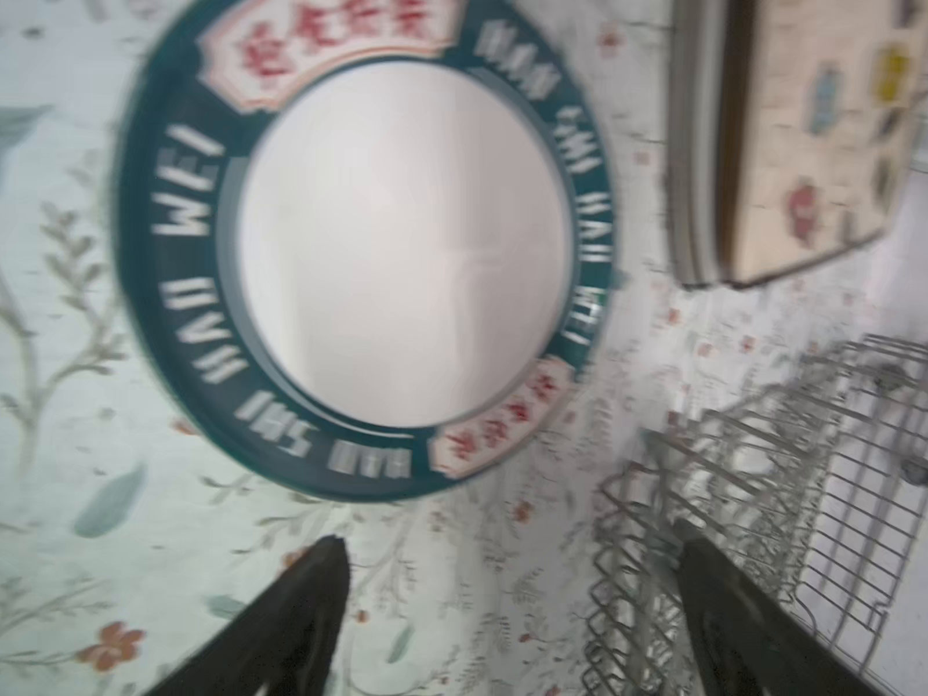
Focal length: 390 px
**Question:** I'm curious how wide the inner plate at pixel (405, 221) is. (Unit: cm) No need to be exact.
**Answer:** It measures about 13 cm.

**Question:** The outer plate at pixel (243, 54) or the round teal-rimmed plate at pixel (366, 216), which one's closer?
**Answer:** The outer plate sits closer.

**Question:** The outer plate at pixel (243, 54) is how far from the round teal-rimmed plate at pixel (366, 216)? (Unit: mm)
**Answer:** The distance is about 53 mm.

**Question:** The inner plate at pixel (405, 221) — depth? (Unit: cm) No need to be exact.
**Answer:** Estimated at 15 cm.

